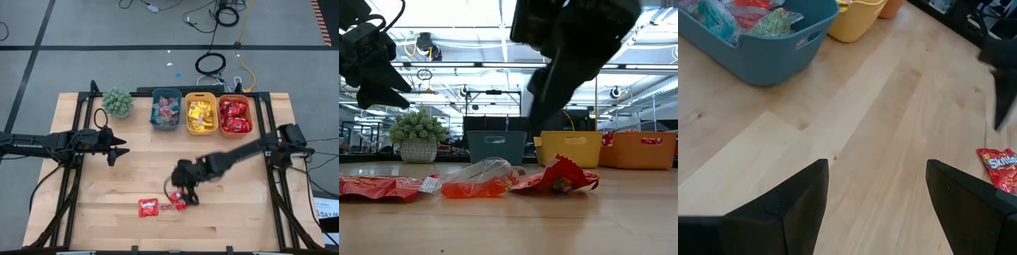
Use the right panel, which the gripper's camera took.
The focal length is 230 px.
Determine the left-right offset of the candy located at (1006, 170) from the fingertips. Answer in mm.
right: 202

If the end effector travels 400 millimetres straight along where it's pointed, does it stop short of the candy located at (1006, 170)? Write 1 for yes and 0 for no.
0

